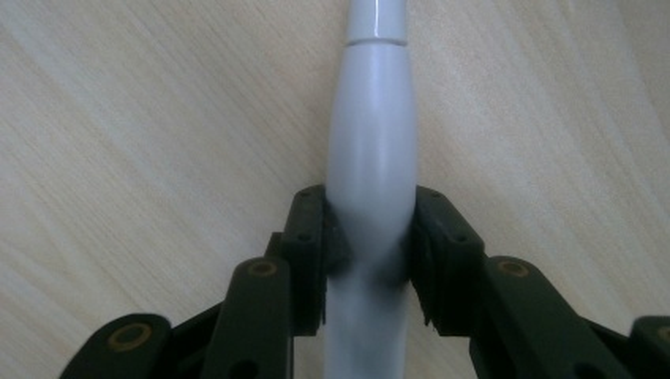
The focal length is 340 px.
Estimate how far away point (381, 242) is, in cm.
8.3
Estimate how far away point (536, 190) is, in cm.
11.0
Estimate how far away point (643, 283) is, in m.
0.12
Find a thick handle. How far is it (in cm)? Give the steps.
Location: (372, 142)
Edge pixels: (326, 189), (414, 189)
Size in the image = 414 - 326 = 88 px
Actual size ~ 2.2 cm
Depth = focal length * actual size / size in the image = 340 * 2.2 / 88 = 8.5 cm
